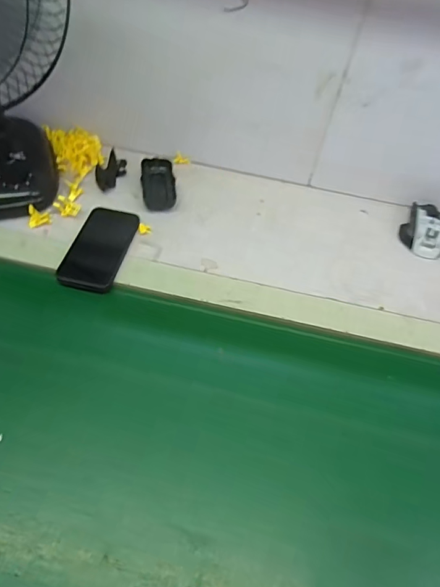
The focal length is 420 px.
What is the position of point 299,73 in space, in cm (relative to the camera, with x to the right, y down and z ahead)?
(11.0, -30.4, 57.8)

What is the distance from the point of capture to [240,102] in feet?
2.056

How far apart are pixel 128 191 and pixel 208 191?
0.418ft

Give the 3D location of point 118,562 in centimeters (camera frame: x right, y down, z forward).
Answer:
(-9.2, 24.4, 38.1)

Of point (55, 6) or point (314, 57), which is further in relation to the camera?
point (314, 57)

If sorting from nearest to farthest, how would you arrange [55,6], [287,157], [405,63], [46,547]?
[46,547] < [55,6] < [405,63] < [287,157]

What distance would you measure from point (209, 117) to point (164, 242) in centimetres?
21.5

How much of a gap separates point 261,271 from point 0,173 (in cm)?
39.6

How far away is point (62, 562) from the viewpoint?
0.377 meters

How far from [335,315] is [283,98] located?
324 mm

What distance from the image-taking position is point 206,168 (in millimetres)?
714

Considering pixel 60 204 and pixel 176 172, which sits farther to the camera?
pixel 176 172

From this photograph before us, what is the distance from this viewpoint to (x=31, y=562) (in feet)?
1.229

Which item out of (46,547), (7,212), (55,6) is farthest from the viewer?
(7,212)

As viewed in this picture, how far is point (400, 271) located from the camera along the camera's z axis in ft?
2.030

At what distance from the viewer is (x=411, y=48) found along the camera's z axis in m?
0.529

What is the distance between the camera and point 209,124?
2.176 feet

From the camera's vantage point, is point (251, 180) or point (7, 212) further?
point (251, 180)

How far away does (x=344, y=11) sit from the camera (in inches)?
20.12

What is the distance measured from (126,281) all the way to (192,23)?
343 millimetres

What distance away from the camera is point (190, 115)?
64.9cm

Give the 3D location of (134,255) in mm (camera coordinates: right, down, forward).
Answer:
(-120, -53, 585)

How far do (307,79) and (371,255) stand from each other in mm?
268
